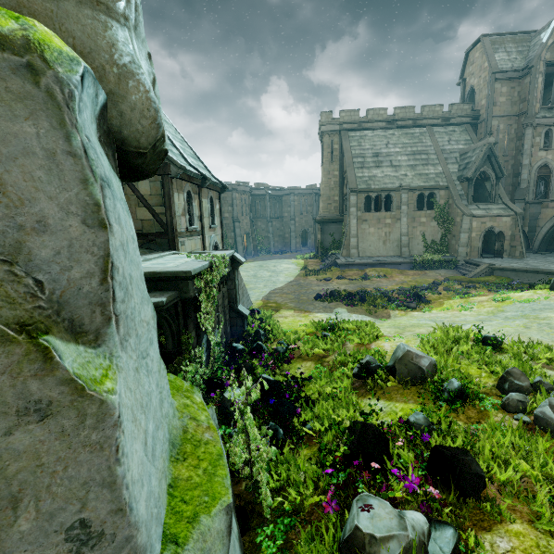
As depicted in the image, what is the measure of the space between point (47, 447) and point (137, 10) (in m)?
5.05

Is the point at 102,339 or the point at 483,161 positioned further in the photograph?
the point at 483,161

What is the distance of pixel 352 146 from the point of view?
105 feet

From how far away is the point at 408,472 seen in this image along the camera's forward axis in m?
4.21

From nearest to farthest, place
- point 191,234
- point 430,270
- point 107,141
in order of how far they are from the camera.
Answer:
point 107,141 < point 191,234 < point 430,270

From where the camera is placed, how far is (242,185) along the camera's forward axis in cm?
4094

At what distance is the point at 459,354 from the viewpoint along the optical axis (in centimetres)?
792

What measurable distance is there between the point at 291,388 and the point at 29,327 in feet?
21.1

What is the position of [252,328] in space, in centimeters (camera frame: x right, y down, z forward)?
(-111, 235, 1375)

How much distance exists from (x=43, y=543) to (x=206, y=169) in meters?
21.1

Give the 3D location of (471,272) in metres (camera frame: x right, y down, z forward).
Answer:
(15.16, -0.36, 22.76)

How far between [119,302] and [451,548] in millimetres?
4358

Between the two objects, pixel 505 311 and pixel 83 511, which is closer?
pixel 83 511

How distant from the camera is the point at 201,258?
9675mm

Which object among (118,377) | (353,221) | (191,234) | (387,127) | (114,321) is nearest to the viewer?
(118,377)

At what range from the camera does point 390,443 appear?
187 inches

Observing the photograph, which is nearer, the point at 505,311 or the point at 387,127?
the point at 505,311

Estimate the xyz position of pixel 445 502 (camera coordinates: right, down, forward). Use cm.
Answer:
(220, 294, 388)

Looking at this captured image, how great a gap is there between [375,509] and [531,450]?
2.97 metres

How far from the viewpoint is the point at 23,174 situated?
2.16 metres

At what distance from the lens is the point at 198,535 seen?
285 centimetres

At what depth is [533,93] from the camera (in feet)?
90.7

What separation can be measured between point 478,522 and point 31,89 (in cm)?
636
